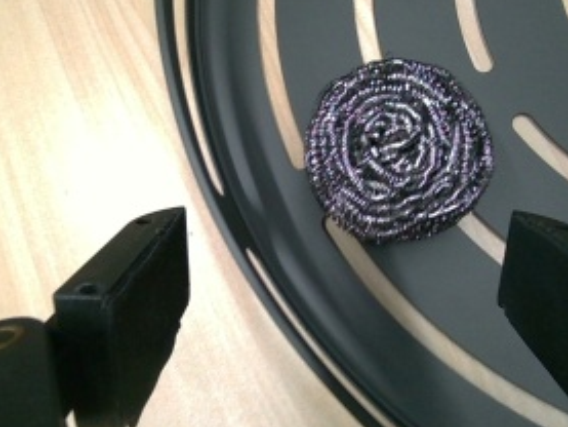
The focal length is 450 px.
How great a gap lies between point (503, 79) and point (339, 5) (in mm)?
72

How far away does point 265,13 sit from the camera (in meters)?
0.184

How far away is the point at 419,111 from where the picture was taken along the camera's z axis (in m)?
0.134

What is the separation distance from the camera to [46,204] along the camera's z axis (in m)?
0.189

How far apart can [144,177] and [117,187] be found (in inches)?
0.47

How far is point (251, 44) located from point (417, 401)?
152 mm

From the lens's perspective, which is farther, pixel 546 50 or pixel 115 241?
pixel 546 50

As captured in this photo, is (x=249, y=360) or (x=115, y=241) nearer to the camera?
(x=115, y=241)

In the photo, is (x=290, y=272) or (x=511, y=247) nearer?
(x=511, y=247)

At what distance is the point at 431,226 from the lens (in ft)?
0.444

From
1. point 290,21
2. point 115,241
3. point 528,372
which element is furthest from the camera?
point 290,21

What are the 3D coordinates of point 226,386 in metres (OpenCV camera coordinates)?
(-0.021, 0.065, 0.170)

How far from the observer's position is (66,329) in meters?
0.067

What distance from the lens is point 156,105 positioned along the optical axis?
187mm

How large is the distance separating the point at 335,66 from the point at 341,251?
7.4cm

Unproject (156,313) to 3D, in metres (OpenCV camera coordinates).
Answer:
(-0.023, 0.018, 0.083)

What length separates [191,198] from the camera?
18.0cm

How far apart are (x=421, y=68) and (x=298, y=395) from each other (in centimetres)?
12.3

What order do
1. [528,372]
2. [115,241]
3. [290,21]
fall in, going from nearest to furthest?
[115,241], [528,372], [290,21]

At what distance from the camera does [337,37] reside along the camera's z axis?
0.179 meters

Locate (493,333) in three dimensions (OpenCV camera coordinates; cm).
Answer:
(7.5, 4.3, 15.8)

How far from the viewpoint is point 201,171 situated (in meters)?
0.178
